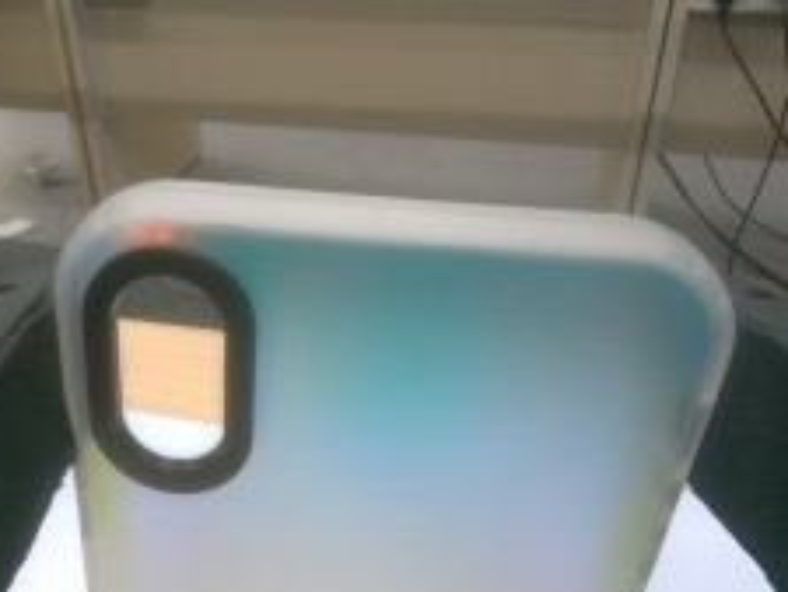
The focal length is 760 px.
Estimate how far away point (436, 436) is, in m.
0.081
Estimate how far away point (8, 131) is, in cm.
255.4
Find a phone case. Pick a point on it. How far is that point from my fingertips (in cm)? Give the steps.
Where the fingertips would meet: pixel (358, 297), depth ~ 11.2 cm
Phone case: pixel (397, 446), depth ~ 8.2 cm
Ahead = object depth - fingertip depth = 8.2 - 11.2 = -3.0 cm
Right of the fingertips ~ 0.2 cm
Down from the fingertips ~ 1.4 cm
Total distance = sqrt(ahead**2 + right**2 + down**2) = sqrt((-3.0)**2 + 0.2**2 + 1.4**2) = 3.3 cm
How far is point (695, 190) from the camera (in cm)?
179.2
